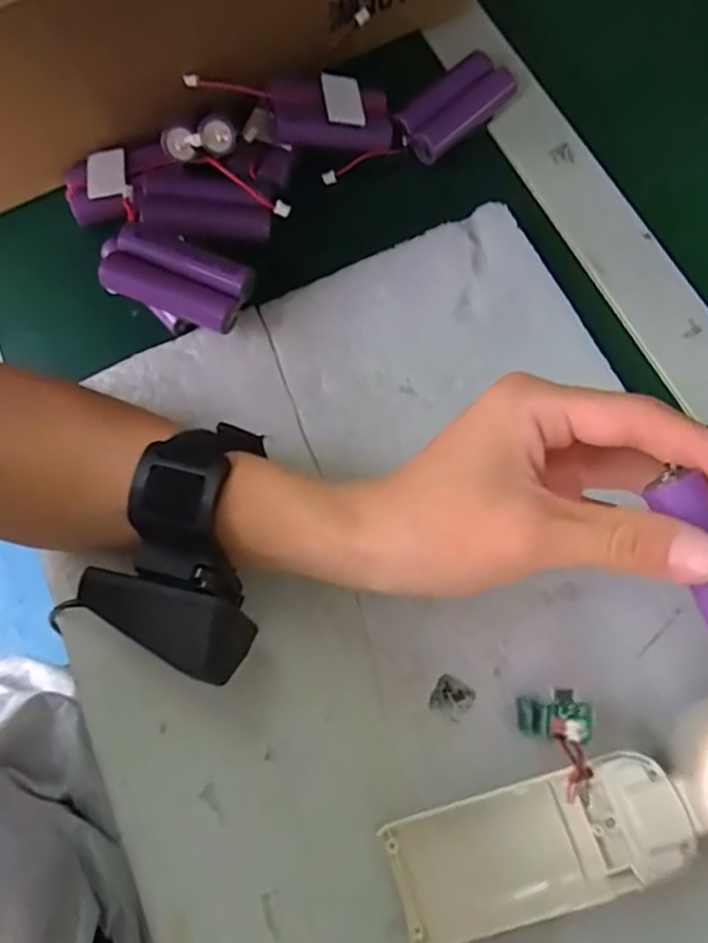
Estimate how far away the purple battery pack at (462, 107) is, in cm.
34.9
